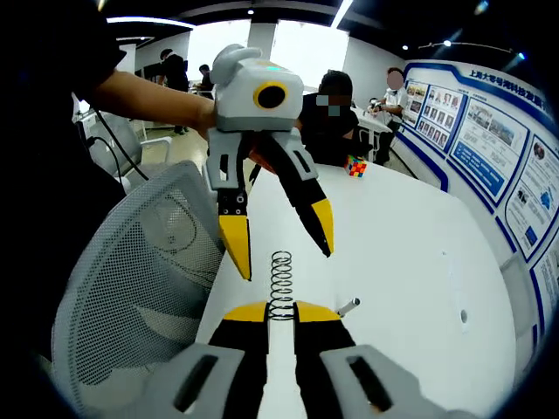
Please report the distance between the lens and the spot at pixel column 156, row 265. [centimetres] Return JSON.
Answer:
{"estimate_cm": 22.2}
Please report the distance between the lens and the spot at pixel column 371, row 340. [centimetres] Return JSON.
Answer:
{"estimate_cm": 22.6}
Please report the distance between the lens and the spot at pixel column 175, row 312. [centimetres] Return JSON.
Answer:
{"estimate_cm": 24.4}
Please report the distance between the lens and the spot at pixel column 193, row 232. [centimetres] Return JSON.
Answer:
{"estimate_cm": 29.3}
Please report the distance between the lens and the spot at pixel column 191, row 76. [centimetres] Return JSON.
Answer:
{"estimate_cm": 341.7}
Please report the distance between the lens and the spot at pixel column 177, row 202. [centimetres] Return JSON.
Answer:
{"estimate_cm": 25.6}
